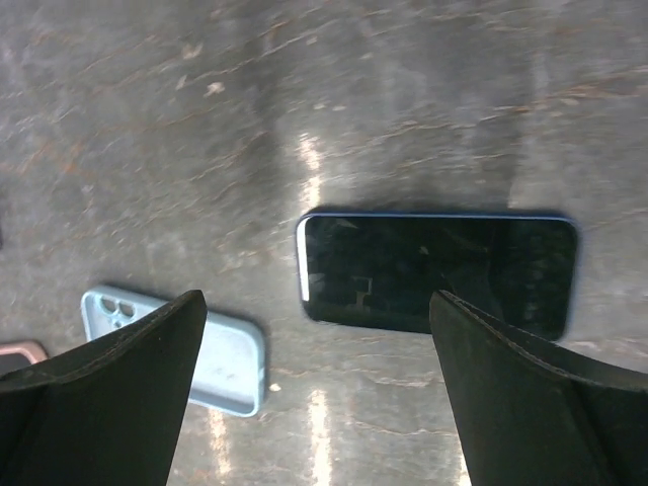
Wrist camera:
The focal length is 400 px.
> Need depth of the point at (86, 416) from the camera. Answer in centimeters. Round it. Digits only.
7
> Need depth of the point at (464, 293) from the camera. Answer in centimeters. Round it. Digits only.
21
> Need depth of the point at (582, 74) from the camera. Answer in centimeters. Round it. Digits only.
17
> Need depth of the point at (224, 441) from the camera. Answer in centimeters. Round it. Digits only.
32
> Need depth of the point at (102, 109) from the camera. Answer in centimeters. Round it. Digits only.
26
> Need depth of the point at (455, 36) from the camera. Answer in centimeters. Round it. Digits only.
18
> Estimate how far from the lens the point at (152, 154) is. Answer in centimeters. Round it. Digits only.
26
> how far is the point at (86, 416) from the point at (224, 441) in real life
Answer in centimeters. Round it. Digits only.
28
